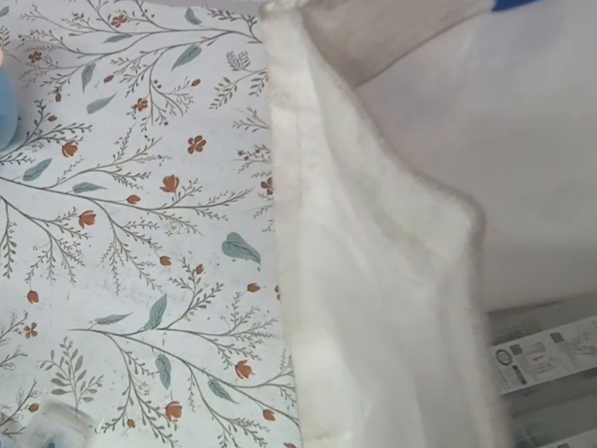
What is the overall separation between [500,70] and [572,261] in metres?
0.16

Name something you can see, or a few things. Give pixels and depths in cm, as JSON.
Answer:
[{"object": "canvas bag", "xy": [585, 150], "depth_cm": 26.1}]

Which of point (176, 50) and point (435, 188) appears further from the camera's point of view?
point (176, 50)

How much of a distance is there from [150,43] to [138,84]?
0.05m

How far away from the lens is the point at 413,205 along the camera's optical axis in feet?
0.35

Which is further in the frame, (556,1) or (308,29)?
(556,1)

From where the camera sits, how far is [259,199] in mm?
380

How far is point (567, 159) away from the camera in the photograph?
260 millimetres

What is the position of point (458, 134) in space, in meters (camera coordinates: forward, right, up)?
(0.206, 0.054, 0.030)

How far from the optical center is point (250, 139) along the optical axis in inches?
15.97

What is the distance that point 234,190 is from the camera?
383 mm

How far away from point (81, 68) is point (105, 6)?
0.08 meters

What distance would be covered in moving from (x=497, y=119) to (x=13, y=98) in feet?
1.21

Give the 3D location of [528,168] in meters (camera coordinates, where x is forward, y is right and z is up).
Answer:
(0.252, 0.094, 0.021)

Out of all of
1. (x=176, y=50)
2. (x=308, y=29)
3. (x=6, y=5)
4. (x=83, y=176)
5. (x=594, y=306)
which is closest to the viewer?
(x=308, y=29)

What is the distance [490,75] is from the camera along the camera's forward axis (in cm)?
18.9

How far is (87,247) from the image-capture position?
0.36 meters

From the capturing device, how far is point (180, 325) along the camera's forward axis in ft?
1.08
